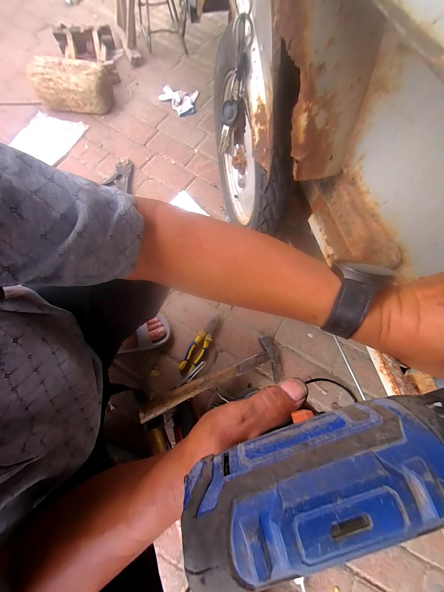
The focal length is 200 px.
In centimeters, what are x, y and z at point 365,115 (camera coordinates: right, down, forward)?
(18.9, -23.5, 26.3)

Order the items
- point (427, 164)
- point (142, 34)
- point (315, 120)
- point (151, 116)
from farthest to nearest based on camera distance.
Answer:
point (142, 34) > point (151, 116) > point (315, 120) > point (427, 164)

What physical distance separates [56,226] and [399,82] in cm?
36.7

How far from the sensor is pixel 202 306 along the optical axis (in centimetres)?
64.7

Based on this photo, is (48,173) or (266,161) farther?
(266,161)

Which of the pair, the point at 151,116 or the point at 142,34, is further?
the point at 142,34

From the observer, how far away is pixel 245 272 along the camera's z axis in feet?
0.61

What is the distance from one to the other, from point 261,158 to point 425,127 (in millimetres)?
189

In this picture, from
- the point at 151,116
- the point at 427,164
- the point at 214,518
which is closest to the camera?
the point at 214,518

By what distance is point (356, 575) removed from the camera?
1.534ft

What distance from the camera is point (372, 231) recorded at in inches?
11.58

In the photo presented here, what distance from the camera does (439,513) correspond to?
73mm

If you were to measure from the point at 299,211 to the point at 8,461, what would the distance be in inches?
26.35

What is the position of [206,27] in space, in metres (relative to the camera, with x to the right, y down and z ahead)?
(-0.077, -1.361, 1.049)

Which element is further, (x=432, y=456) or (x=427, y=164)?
(x=427, y=164)

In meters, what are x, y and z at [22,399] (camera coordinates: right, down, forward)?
(-0.193, 0.101, 0.194)

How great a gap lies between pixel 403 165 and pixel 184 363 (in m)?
0.60

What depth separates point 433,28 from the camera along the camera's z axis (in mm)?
99

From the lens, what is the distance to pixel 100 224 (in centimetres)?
15.9

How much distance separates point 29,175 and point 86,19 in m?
1.90

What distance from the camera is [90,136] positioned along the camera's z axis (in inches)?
34.23

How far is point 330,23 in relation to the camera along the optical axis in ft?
0.69

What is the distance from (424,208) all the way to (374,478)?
0.28 metres
